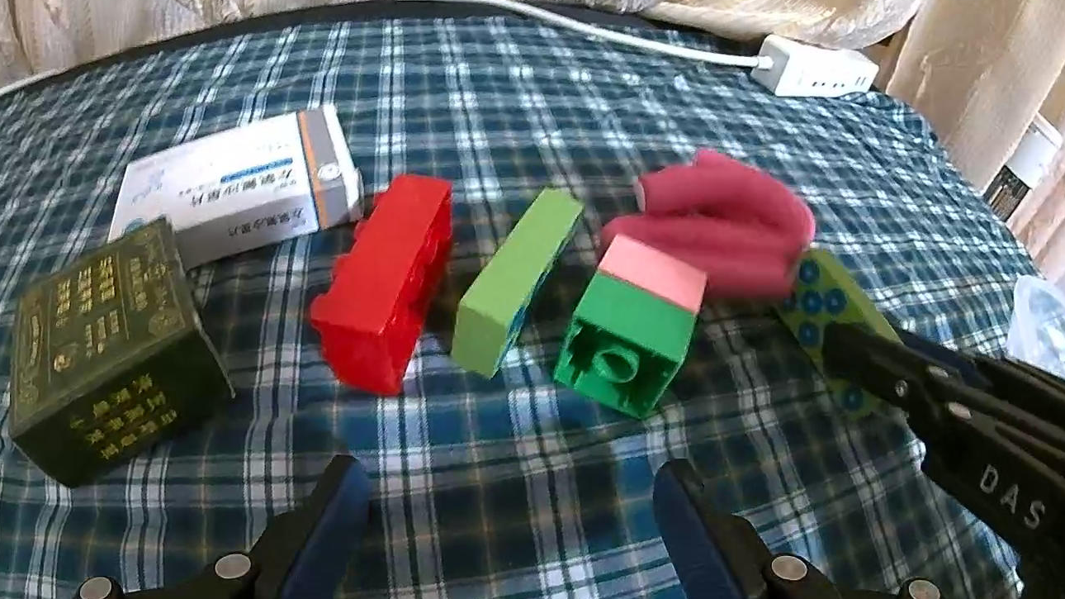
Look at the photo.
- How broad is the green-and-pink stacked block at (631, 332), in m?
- About 0.032 metres across.
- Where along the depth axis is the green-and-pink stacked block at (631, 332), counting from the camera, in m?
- The camera is 0.130 metres from the green-and-pink stacked block at (631, 332).
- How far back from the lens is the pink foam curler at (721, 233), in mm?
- 169 millimetres from the camera.
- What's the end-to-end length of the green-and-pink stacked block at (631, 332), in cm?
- Roughly 4.9 centimetres.
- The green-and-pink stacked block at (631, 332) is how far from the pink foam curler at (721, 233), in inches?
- approx 2.7 inches
